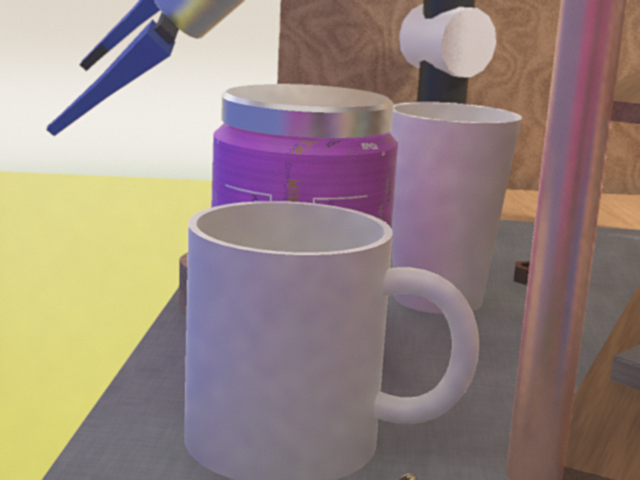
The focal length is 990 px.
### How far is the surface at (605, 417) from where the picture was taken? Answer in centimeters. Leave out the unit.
42.1

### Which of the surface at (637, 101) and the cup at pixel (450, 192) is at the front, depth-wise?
surface at (637, 101)

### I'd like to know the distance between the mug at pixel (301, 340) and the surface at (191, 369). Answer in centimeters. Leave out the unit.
5.1

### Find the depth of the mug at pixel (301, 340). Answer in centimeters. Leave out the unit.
35.0

